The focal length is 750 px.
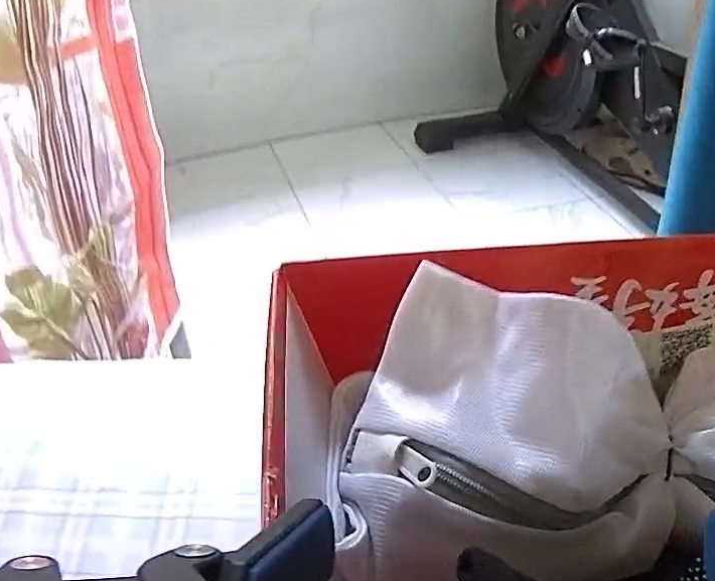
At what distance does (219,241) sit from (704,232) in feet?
3.98

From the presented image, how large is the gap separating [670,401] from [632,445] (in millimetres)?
54

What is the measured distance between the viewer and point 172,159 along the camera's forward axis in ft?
6.24

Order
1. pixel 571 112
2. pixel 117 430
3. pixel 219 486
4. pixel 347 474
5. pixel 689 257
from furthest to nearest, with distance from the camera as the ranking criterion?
pixel 571 112, pixel 117 430, pixel 219 486, pixel 689 257, pixel 347 474

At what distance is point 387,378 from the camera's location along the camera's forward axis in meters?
0.25

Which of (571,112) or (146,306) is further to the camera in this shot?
(571,112)

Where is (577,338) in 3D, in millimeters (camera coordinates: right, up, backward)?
(66, -14, -220)

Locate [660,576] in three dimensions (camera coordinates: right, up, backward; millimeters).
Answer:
(104, -101, -236)

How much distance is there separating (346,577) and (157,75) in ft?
5.77

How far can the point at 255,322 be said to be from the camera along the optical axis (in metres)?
1.30

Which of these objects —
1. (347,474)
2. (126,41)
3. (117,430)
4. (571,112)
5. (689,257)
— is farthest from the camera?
(571,112)

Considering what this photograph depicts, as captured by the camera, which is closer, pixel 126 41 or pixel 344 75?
pixel 126 41

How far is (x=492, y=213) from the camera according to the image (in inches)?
61.37

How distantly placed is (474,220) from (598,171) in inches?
11.96

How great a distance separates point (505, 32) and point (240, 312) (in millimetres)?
960

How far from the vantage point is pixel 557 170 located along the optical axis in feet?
5.60

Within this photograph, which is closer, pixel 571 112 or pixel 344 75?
pixel 571 112

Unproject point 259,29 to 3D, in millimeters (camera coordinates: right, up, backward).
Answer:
(-262, 641, -1788)

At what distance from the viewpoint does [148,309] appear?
88.1 centimetres

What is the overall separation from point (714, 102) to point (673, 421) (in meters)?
0.24

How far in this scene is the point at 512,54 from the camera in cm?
172.0

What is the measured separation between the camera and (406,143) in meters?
1.87

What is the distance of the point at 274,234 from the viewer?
1547mm
